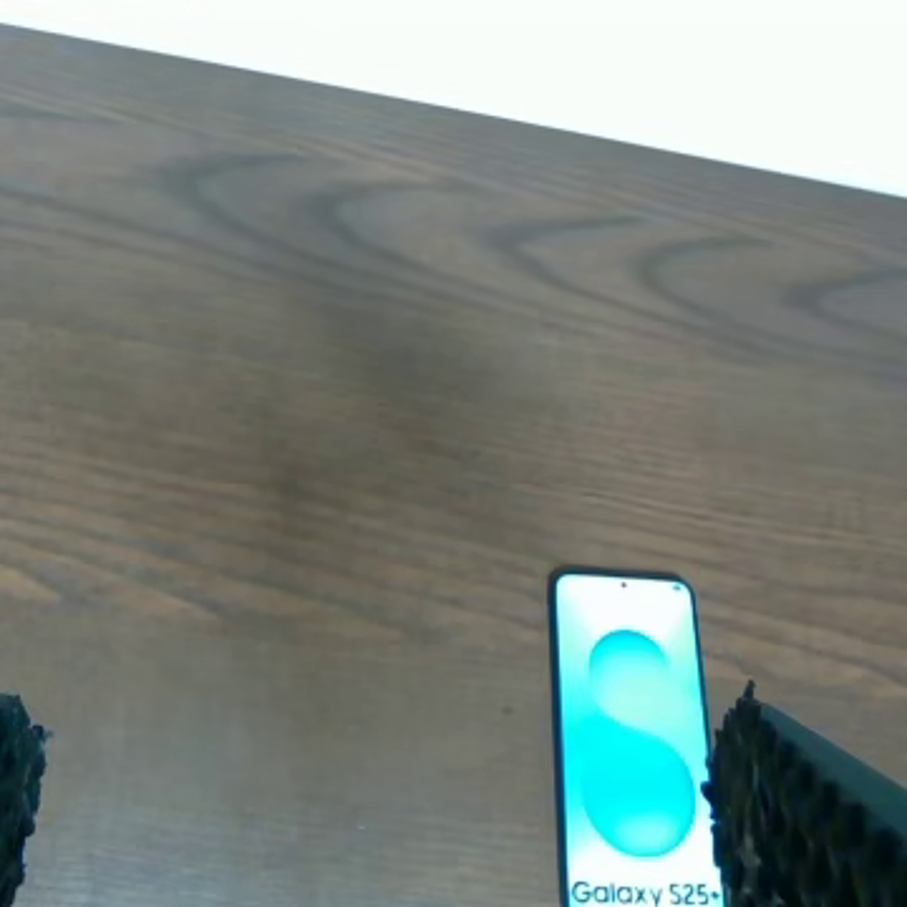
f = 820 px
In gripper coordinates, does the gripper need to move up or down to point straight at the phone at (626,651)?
down

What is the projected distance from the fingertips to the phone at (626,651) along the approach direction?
9.8 in

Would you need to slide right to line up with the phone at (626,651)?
yep

